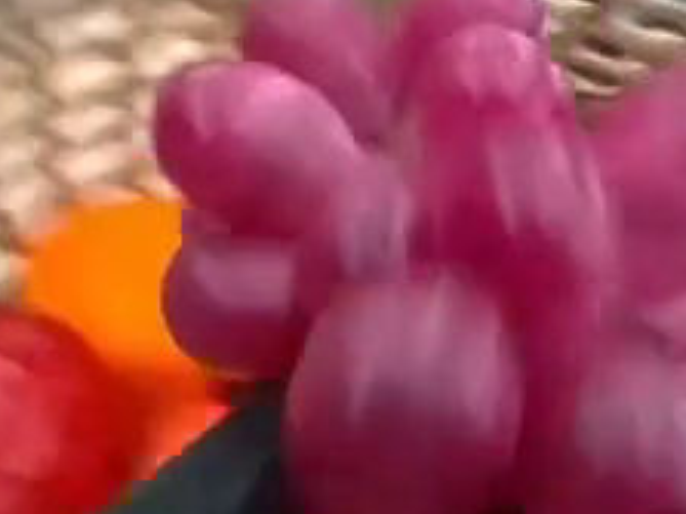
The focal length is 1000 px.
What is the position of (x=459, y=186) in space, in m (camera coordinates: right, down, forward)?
(0.010, -0.006, 0.087)

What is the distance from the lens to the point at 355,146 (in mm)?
98

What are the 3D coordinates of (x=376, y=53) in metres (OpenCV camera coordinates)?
(0.004, -0.022, 0.106)

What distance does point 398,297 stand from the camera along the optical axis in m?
0.082

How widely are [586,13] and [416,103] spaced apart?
15.1 centimetres

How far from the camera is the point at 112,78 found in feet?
0.681

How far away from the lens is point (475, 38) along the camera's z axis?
97 mm

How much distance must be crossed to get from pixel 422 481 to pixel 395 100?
0.042 meters

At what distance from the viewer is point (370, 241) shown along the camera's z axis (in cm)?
8.9

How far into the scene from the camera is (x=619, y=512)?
0.077 m

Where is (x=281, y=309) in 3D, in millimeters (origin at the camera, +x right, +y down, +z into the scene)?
(-6, 5, 96)

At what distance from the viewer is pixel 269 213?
9.4 cm

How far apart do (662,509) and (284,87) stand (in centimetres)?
5.1

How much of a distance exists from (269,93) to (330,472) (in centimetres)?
3.6

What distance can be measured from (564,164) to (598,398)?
0.021m

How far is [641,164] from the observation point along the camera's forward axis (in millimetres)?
93

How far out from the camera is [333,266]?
0.090 meters
